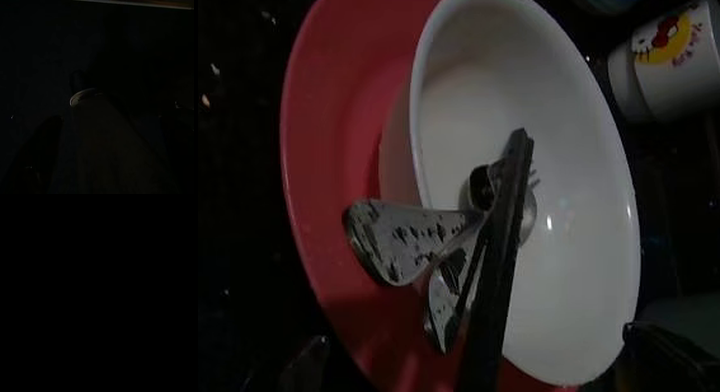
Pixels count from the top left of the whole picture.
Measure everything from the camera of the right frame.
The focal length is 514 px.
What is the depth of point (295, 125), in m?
0.18
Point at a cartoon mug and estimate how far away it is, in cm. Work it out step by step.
Pixel: (674, 58)
Edges: (658, 19), (686, 115)
Apparent span = sqrt((686 - 658)^2 + (115 - 19)^2) = 100 px
Physical span ≈ 8.0 cm
Depth = focal length * physical span / apparent span = 514 * 8.0 / 100 = 41.1 cm
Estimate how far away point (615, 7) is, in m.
0.40
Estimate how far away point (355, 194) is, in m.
0.20
